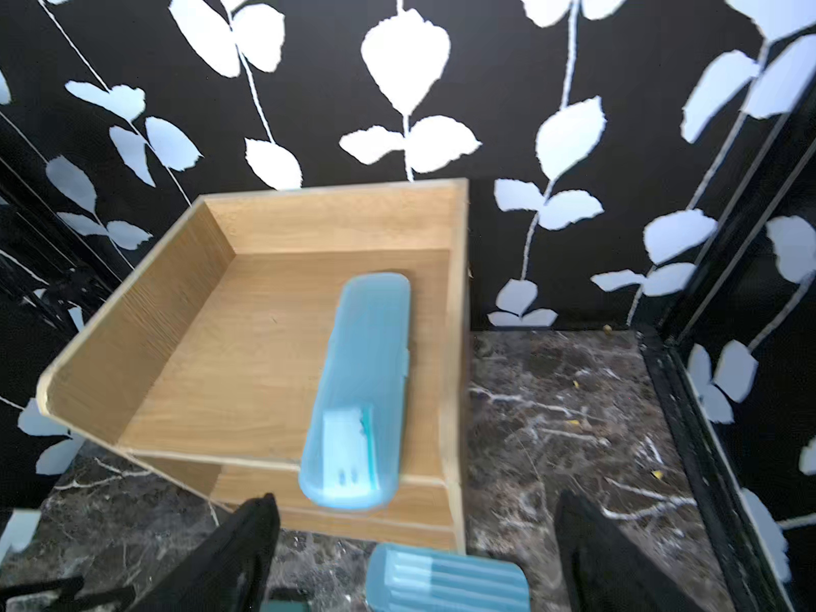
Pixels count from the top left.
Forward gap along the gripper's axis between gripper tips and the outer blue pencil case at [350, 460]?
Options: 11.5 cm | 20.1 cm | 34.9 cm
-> 11.5 cm
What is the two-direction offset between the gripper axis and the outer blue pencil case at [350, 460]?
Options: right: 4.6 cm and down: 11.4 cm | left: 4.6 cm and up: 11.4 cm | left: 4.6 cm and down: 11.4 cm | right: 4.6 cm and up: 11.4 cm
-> left: 4.6 cm and down: 11.4 cm
